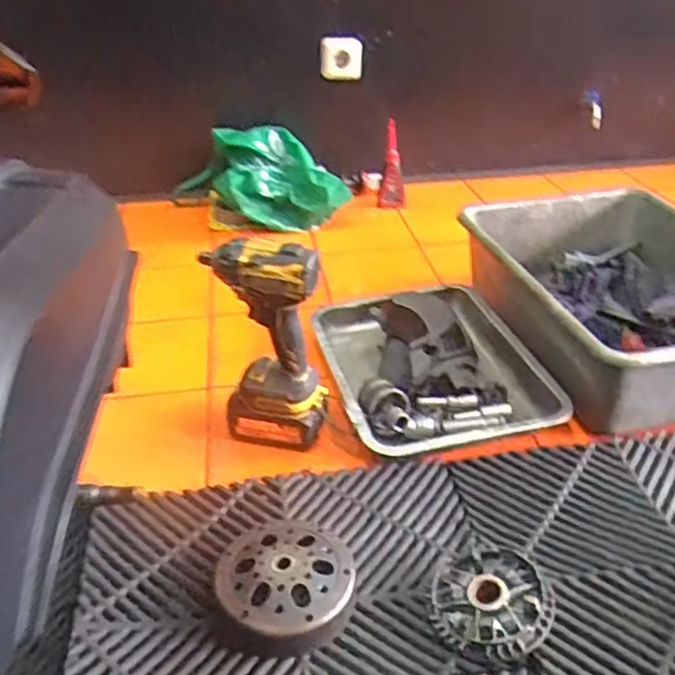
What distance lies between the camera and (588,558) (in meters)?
0.658

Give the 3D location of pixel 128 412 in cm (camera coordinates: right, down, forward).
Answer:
(-27.6, 9.8, 88.8)

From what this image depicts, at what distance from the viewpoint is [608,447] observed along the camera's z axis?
0.784 metres

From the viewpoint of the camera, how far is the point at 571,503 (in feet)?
2.394

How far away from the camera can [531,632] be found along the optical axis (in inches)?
22.51

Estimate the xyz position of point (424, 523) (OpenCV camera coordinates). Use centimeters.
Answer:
(9.2, 19.7, 71.3)

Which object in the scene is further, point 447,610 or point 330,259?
point 330,259

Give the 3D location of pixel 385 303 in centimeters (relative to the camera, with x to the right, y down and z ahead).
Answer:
(6.8, -4.7, 95.2)

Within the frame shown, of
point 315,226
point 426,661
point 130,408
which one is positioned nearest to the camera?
point 426,661

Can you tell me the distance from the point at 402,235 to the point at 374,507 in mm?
660

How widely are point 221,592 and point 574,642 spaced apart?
314 mm

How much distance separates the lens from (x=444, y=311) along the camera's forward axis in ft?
3.080

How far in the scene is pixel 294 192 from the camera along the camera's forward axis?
1.273m

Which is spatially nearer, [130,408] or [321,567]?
[321,567]

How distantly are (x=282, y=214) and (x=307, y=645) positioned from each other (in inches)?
32.59

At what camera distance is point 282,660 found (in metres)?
0.590

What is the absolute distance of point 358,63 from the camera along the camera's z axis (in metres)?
1.332

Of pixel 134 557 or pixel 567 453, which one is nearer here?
pixel 134 557

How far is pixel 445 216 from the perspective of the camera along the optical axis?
1.398 m

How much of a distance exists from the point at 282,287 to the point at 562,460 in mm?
377

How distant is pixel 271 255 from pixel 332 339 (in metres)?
0.308

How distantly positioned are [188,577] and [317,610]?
144 mm

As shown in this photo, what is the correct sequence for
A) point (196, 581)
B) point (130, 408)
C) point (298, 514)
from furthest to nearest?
point (130, 408)
point (298, 514)
point (196, 581)
